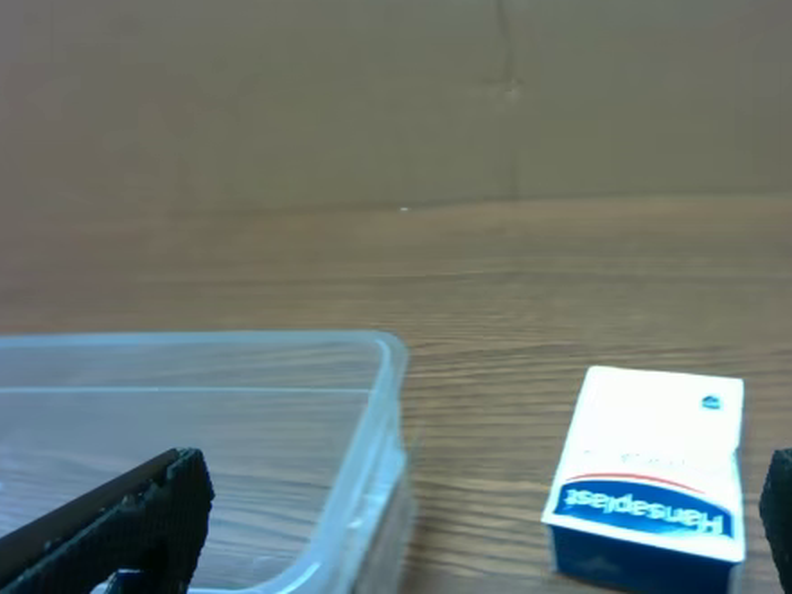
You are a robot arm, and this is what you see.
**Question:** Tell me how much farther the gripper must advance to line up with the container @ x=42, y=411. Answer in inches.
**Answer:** ~7.6 inches

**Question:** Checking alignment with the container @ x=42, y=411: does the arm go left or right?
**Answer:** Left

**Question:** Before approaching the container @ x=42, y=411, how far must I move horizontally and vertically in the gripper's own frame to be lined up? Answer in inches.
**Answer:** Left 9.8 inches and down 5.5 inches

